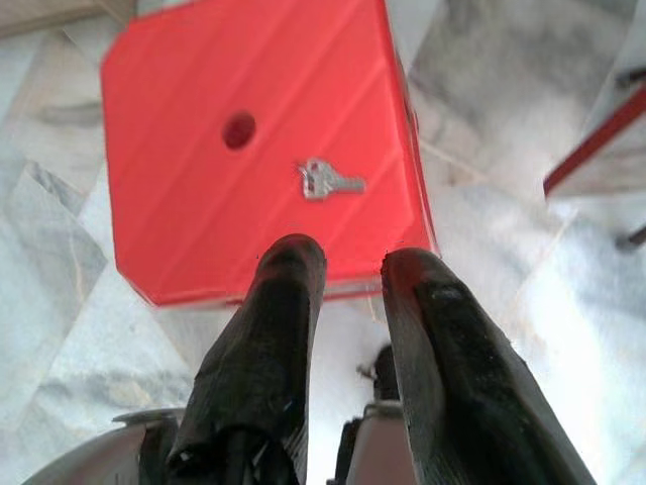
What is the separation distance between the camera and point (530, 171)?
69.3 centimetres

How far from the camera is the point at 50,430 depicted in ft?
2.925

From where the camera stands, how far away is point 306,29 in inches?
13.33

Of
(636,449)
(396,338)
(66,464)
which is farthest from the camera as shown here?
(636,449)

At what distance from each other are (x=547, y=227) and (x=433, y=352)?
719 millimetres

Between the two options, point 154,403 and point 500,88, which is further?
point 154,403

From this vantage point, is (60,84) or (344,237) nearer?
(344,237)

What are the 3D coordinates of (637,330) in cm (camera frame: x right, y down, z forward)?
(50.2, 15.2, 63.9)

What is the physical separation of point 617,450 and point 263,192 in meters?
0.697

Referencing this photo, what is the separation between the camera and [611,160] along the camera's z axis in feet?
0.977

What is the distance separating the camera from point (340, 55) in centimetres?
32.9

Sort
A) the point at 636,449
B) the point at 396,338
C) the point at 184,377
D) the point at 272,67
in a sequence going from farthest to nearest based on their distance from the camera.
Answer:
the point at 184,377, the point at 636,449, the point at 272,67, the point at 396,338

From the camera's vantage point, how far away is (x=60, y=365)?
0.898 m

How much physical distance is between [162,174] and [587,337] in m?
0.681

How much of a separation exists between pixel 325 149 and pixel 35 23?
0.949 meters

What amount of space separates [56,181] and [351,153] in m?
0.891

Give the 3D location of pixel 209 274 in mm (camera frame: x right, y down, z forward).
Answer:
(-93, 33, 341)

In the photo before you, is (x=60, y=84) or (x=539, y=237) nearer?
(x=539, y=237)

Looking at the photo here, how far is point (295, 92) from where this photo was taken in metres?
0.335

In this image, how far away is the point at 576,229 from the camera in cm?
67.1

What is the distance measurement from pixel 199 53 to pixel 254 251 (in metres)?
0.184

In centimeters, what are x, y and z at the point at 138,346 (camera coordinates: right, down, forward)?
(-38.0, 23.3, 85.3)

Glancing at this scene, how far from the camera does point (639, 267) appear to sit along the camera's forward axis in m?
0.646
